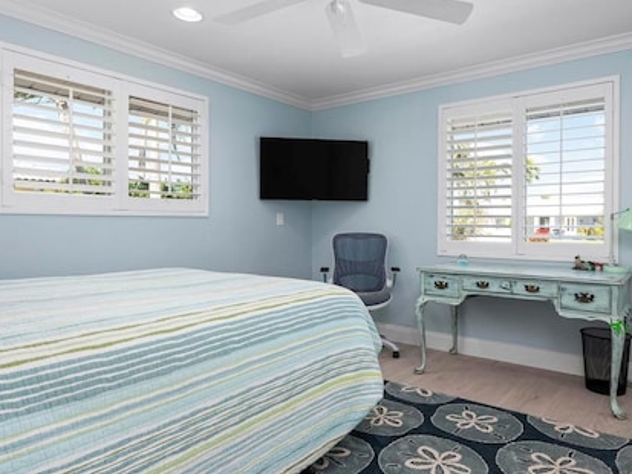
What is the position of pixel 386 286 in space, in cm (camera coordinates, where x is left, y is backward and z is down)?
(-62, -381, 42)

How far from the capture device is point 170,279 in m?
2.36

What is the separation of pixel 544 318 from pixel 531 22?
206 cm

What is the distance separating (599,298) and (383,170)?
2221 mm

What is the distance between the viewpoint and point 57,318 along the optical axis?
1.41 m

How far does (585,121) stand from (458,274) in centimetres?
142

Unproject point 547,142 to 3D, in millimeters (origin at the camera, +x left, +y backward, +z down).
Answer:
(-1710, -3124, -694)

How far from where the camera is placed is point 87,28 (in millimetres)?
3101

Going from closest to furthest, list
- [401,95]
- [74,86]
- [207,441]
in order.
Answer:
[207,441] < [74,86] < [401,95]

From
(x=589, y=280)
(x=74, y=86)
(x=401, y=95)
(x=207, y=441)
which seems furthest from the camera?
(x=401, y=95)

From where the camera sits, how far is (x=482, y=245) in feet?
11.5

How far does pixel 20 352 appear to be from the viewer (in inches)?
43.9

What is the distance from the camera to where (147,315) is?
1467 millimetres

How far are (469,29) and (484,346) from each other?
238 centimetres

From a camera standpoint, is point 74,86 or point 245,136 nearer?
point 74,86

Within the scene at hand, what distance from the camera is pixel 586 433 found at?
2165 millimetres

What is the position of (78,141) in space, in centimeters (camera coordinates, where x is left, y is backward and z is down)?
(150, -313, -62)

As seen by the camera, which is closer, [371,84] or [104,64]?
[104,64]

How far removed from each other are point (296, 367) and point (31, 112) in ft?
7.90

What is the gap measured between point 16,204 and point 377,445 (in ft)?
8.07

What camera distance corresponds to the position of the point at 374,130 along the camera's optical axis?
422cm

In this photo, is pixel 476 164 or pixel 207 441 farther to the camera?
pixel 476 164

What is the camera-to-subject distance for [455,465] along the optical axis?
1942mm
